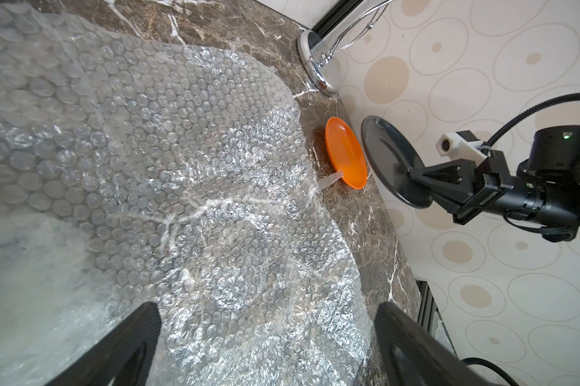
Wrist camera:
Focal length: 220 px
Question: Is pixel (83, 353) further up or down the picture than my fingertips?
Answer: Down

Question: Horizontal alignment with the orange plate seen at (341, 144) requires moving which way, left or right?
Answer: Right

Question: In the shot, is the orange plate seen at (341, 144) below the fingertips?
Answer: No

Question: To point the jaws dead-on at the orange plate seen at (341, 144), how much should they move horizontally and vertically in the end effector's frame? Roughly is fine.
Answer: 16 centimetres to the right / 4 centimetres down

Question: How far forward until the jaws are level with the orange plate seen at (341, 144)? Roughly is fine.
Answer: Approx. 39 centimetres

